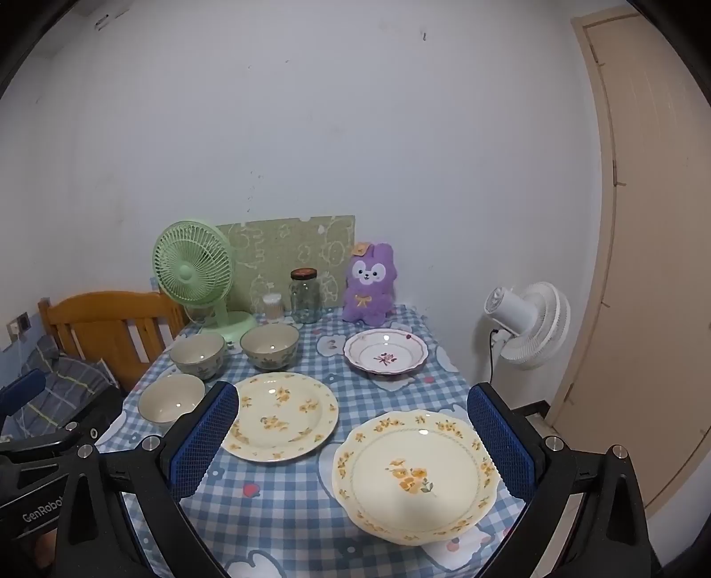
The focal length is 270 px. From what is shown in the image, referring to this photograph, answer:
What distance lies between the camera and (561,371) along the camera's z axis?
3.598 ft

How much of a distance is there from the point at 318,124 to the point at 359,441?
2.429ft

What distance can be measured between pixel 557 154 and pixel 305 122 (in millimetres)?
899

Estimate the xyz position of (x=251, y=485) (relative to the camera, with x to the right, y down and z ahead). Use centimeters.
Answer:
(-13.7, 24.2, 29.2)

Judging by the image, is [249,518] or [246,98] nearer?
[249,518]

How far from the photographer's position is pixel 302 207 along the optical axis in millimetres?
714

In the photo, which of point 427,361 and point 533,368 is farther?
point 533,368

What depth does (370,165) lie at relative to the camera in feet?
2.247

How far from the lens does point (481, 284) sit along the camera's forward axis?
859 millimetres

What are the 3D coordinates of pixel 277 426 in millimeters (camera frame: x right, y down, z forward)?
(-120, 191, 393)

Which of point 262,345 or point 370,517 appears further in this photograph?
point 262,345

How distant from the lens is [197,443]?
0.225 ft

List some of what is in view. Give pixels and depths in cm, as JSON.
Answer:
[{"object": "white fan", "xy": [529, 325], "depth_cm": 69.1}, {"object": "scalloped yellow-flowered plate", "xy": [416, 474], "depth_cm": 30.6}]

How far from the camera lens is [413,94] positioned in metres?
0.606

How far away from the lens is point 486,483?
260 mm

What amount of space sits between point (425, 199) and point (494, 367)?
568mm

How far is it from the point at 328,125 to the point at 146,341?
932 mm

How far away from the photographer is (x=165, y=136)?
0.558 metres
